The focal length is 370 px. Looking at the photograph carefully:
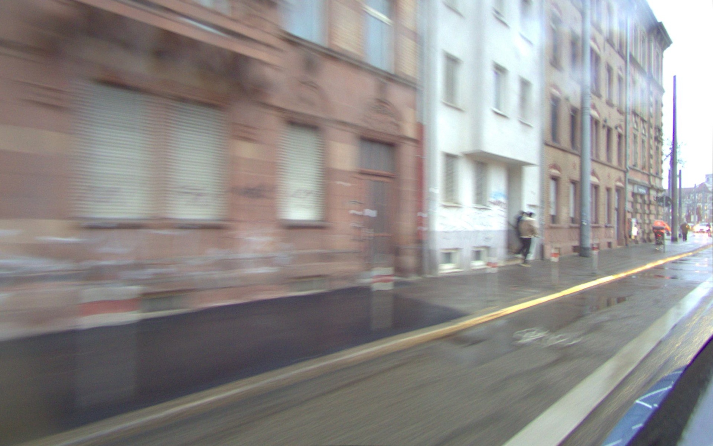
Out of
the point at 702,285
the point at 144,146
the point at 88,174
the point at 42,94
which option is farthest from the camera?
the point at 702,285

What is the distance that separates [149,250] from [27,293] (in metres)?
1.46

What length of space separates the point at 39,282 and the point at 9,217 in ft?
2.78

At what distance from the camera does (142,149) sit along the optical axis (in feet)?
18.7

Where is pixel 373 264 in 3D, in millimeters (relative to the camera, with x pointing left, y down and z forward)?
(-543, 1072, 9065)

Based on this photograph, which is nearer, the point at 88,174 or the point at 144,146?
the point at 88,174

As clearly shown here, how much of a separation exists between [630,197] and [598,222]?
5892mm

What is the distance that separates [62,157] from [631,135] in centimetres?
2791

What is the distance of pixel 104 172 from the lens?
17.7ft

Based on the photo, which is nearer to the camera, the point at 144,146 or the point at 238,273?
the point at 144,146

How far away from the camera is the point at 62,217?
16.0 ft

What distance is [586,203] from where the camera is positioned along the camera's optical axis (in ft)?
51.3

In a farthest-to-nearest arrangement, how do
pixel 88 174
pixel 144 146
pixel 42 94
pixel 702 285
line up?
pixel 702 285 > pixel 144 146 > pixel 88 174 > pixel 42 94

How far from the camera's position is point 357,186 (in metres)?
8.73

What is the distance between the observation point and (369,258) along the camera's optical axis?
9017 millimetres

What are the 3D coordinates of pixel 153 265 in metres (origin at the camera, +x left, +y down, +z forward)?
(2.98, 0.68, 5.54)

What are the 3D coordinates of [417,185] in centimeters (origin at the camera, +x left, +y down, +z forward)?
(-171, -84, 964)

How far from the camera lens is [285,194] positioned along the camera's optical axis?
7.40 m

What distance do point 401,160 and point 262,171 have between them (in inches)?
155

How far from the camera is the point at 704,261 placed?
14868 millimetres

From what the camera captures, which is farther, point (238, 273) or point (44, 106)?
point (238, 273)

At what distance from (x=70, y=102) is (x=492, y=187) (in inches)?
434

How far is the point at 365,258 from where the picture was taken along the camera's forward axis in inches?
430
